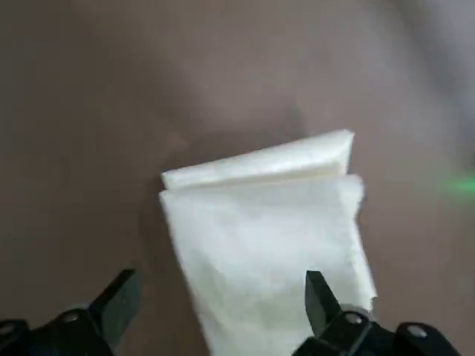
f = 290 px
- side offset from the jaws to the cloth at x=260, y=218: Right 2.4 cm
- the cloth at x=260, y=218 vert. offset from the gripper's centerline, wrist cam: Up 1.1 cm
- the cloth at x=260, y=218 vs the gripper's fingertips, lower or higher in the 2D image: Higher
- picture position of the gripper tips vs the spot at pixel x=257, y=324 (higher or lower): Higher
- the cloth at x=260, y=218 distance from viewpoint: 23.7 cm
